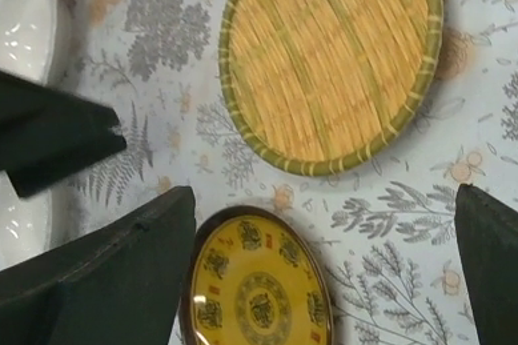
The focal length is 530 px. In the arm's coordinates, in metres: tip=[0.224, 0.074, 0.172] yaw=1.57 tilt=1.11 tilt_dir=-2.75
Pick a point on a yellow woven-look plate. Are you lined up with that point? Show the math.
Yellow woven-look plate: at (330, 39)
Spot straight below the gripper: (512, 189)
Gap right in the picture ≈ -0.111 m
Gap up in the picture ≈ 0.097 m
Picture right, in the arm's axes = (cos(yaw), sin(yaw)) = (cos(1.57), sin(1.57)) = (0.001, 1.000)
Picture up, in the arm's axes = (-sin(yaw), cos(yaw)) = (-1.000, 0.001)
Move = gap right × picture right + gap up × picture up = -0.111 × (0.001, 1.000) + 0.097 × (-1.000, 0.001) = (-0.097, -0.111) m
New position = tip + move = (0.224, 0.074) + (-0.097, -0.111) = (0.127, -0.037) m
Distance to move = √((-0.097)² + (-0.111)²) = 0.147 m
Lined up (within 0.02 m)? 0.147 ≥ 0.02, so no
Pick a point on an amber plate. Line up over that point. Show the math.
Amber plate: at (256, 309)
Spot straight below the gripper: (512, 189)
Gap right in the picture ≈ -0.186 m
Gap up in the picture ≈ -0.087 m
Picture right, in the arm's axes = (cos(yaw), sin(yaw)) = (cos(1.57), sin(1.57)) = (0.001, 1.000)
Picture up, in the arm's axes = (-sin(yaw), cos(yaw)) = (-1.000, 0.001)
Move = gap right × picture right + gap up × picture up = -0.186 × (0.001, 1.000) + (-0.087) × (-1.000, 0.001) = (0.087, -0.186) m
New position = tip + move = (0.224, 0.074) + (0.087, -0.186) = (0.311, -0.112) m
Distance to move = √(0.087² + (-0.186)²) = 0.205 m
Already lined up (within 0.02 m)? 0.205 ≥ 0.02, so no
